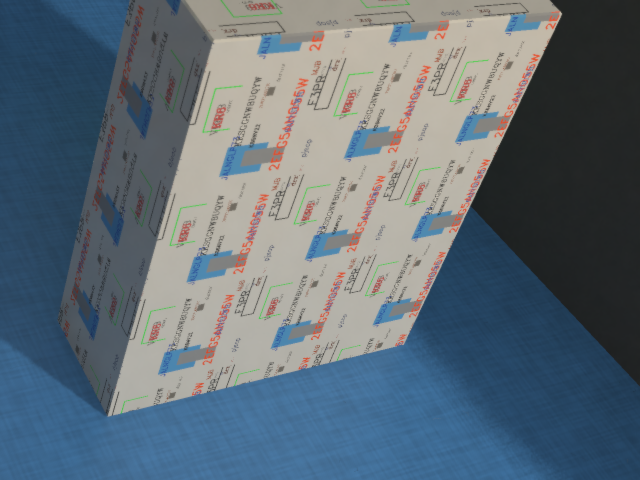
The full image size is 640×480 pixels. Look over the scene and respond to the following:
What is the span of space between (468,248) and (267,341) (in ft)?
0.590

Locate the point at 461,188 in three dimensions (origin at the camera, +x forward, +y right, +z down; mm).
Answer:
(597, 63, -23)

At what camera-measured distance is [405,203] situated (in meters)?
0.583

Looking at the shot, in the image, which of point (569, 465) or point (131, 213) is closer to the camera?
point (131, 213)

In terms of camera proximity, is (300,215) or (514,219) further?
(514,219)

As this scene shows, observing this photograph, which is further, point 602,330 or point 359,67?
point 602,330

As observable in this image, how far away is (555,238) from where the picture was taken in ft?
2.383

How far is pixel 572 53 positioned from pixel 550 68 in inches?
0.70

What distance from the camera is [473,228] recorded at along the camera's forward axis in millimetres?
760

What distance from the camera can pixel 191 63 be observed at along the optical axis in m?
0.471

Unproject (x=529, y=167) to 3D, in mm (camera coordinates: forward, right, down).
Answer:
(730, 115, -40)

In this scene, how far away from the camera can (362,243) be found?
589 mm

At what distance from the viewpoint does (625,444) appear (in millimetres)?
666

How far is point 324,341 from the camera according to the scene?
63.1cm

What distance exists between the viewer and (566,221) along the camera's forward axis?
71.7 cm

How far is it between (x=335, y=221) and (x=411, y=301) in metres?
0.095

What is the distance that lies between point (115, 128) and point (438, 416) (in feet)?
0.722

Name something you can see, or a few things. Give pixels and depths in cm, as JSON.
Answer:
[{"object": "box", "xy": [282, 182], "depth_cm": 53.0}]
